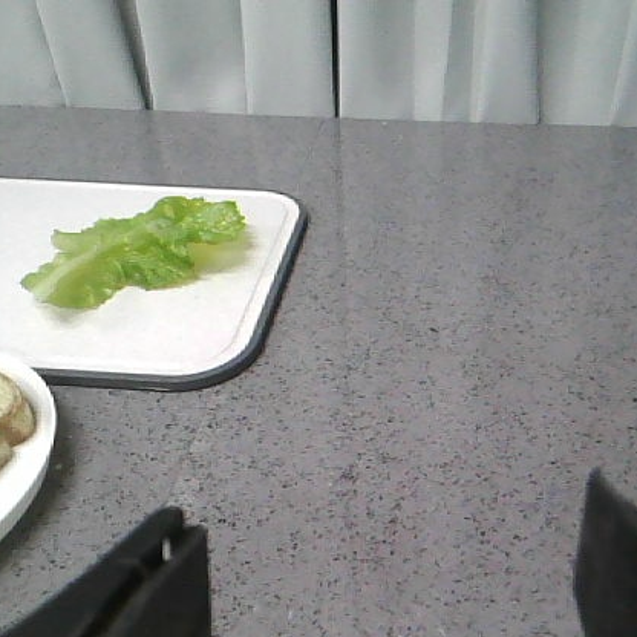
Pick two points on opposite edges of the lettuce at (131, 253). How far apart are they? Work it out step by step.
True size ≈ 15.0 cm
Opposite edges: (23, 287), (243, 219)
Size in pixels = sqrt((243 - 23)^2 + (287 - 219)^2) = 230 px
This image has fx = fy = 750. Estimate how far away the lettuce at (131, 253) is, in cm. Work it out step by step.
Depth = focal length * true size / size in pixels = 750 * 15.0 / 230 = 48.9 cm
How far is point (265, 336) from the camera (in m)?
0.47
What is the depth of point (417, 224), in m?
0.59
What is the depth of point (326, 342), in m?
0.47
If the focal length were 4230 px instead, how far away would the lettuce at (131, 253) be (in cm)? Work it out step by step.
Depth = focal length * true size / size in pixels = 4230 * 15.0 / 230 = 275.9 cm
